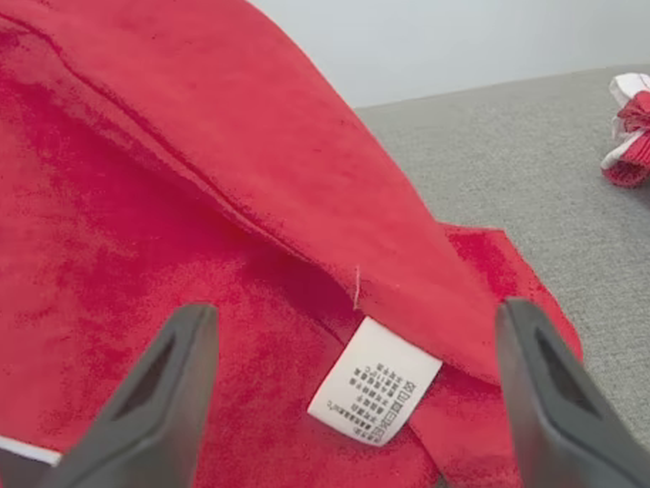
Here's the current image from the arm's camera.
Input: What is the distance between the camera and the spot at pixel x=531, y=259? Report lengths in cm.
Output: 28.3 cm
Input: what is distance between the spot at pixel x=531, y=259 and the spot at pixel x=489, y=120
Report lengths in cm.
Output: 16.1 cm
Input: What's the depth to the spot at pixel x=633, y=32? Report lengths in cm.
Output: 63.3 cm
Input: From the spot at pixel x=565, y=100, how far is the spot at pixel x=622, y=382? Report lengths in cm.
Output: 26.2 cm
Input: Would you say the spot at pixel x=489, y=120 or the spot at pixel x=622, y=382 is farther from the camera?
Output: The spot at pixel x=489, y=120
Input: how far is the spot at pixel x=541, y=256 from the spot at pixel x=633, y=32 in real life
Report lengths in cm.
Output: 44.6 cm
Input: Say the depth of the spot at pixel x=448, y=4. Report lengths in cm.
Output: 61.6 cm
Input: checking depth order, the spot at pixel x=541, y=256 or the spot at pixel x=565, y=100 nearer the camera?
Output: The spot at pixel x=541, y=256
